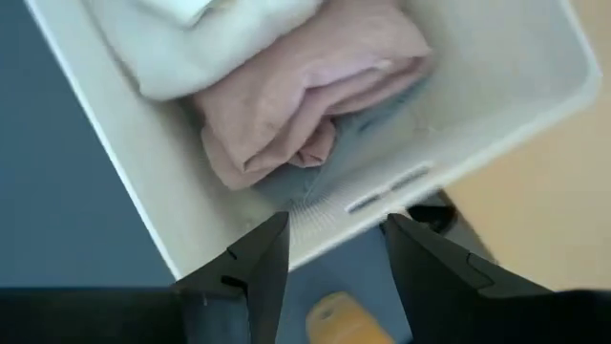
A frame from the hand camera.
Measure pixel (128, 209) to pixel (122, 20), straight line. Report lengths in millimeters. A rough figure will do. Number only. 232
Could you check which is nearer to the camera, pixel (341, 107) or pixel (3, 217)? pixel (341, 107)
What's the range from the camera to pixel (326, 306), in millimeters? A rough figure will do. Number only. 395
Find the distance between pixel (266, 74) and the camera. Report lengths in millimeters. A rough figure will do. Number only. 270
